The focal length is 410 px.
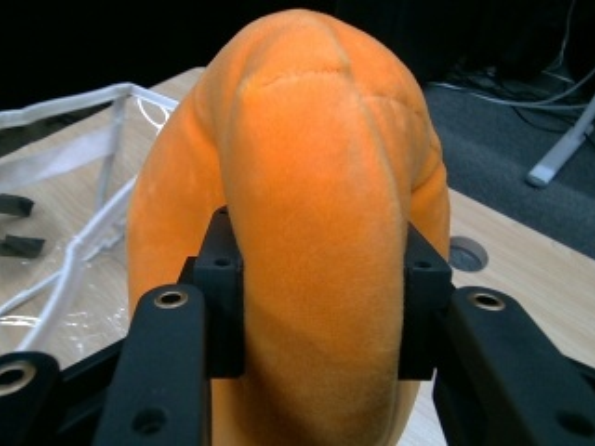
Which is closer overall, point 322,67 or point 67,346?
point 322,67

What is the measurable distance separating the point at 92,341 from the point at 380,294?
0.37 meters

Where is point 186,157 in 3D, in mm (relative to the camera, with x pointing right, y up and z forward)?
(-32, 19, 114)

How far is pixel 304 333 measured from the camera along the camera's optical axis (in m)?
0.07

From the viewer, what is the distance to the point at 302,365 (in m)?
0.07

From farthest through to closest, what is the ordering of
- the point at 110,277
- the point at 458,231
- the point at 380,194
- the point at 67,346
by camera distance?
the point at 458,231, the point at 110,277, the point at 67,346, the point at 380,194

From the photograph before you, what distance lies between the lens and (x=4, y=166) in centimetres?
30.5

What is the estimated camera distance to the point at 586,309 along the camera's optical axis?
0.41 metres

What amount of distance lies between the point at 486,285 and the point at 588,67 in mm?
1756

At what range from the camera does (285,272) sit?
0.07 meters

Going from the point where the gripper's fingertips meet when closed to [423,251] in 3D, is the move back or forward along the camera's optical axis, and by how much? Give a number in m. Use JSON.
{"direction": "back", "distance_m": 0.026}

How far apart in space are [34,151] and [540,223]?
1429 mm

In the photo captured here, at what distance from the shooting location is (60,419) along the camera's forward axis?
58mm

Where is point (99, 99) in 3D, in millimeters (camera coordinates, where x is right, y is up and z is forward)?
(-171, 107, 338)

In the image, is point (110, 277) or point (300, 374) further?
point (110, 277)

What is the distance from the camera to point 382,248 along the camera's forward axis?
7.0 cm

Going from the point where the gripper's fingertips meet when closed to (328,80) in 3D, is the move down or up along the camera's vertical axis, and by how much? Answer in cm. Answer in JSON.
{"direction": "up", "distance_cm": 3.1}

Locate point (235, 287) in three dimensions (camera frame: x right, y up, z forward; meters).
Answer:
(-0.012, -0.012, 0.077)

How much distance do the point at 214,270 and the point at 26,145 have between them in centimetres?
31.9

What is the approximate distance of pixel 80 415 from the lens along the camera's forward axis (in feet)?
0.20

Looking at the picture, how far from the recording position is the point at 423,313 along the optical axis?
0.08m

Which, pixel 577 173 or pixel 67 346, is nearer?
pixel 67 346

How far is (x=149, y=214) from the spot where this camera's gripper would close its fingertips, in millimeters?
52

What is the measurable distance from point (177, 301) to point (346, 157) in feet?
0.13

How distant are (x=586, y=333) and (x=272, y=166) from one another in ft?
1.43

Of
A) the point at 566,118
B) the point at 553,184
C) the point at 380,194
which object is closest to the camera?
the point at 380,194

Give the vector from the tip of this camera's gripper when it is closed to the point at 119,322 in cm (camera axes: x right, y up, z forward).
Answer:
(-17.3, -8.9, 26.6)
